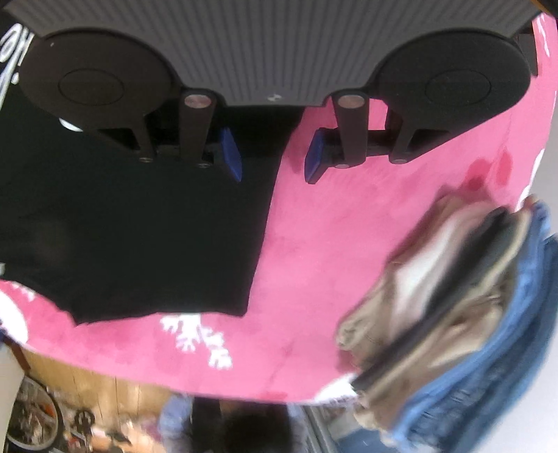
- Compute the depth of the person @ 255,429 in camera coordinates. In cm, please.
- 51.7 centimetres
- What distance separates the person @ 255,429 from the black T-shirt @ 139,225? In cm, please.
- 58.7 centimetres
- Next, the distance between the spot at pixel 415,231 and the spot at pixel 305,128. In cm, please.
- 17.2 centimetres
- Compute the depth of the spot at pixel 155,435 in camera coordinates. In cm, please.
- 106.0 centimetres
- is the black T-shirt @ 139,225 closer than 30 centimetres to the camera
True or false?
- true
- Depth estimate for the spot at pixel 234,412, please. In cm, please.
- 57.5 centimetres
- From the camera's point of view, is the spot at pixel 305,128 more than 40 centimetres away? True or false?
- false
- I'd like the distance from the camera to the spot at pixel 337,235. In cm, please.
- 24.8 centimetres
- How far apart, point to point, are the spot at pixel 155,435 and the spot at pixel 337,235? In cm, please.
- 161.6 centimetres
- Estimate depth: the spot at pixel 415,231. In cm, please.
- 26.5 centimetres
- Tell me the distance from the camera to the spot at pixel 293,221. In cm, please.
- 23.1 centimetres
